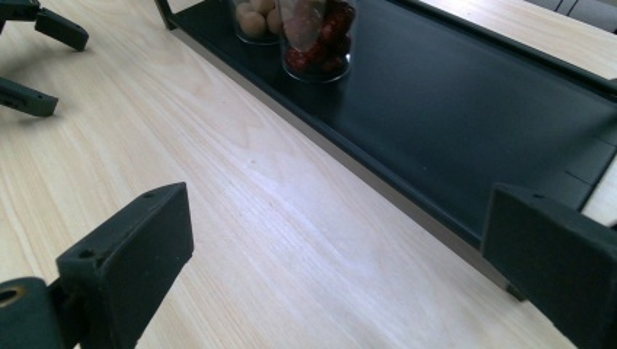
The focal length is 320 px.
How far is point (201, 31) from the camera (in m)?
0.320
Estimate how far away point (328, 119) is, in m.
0.247
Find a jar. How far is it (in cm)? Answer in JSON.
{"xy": [317, 21], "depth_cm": 23.3}
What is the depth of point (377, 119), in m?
0.246
